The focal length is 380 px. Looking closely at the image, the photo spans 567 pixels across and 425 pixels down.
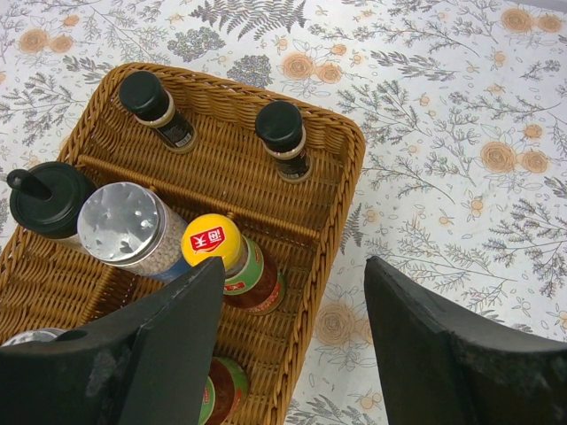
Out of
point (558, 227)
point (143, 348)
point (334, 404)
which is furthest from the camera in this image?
point (558, 227)

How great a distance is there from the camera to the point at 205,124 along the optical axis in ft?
1.494

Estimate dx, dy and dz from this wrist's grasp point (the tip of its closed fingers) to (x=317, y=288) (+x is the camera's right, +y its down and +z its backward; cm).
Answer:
(2.6, 4.6, -18.3)

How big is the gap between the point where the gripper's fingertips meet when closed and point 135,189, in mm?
163

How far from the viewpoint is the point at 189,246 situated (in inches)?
8.31

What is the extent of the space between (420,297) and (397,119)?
39.0 centimetres

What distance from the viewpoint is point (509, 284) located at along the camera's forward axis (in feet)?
1.255

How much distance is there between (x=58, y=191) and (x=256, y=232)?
18.4cm

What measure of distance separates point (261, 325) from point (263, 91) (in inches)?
9.42

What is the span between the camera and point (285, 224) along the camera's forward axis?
1.157 feet

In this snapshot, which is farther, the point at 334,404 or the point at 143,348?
the point at 334,404

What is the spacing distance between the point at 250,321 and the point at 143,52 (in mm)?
372

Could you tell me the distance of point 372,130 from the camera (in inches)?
17.64

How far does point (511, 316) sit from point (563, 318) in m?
0.050

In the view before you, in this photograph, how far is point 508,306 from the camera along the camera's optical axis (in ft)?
1.234

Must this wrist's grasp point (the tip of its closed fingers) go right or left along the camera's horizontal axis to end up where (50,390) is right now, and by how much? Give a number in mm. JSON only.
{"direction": "left", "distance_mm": 34}

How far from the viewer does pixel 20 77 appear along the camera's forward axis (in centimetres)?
50.4

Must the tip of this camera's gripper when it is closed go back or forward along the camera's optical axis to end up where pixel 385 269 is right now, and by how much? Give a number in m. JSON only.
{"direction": "back", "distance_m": 0.027}

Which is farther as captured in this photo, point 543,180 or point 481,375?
point 543,180

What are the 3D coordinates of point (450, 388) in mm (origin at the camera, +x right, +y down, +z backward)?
(29, 30, -64)

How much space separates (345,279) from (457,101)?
256 mm

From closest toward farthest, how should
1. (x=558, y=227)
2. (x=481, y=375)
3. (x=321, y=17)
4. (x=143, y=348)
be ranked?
(x=481, y=375)
(x=143, y=348)
(x=558, y=227)
(x=321, y=17)

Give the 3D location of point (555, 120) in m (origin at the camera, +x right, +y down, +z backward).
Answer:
(0.319, -0.107, -0.436)

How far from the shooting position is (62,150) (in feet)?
1.290

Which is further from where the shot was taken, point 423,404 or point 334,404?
point 334,404

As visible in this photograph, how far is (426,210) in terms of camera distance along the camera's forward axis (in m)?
0.413

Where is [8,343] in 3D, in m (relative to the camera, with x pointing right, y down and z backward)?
(-0.172, 0.082, -0.242)
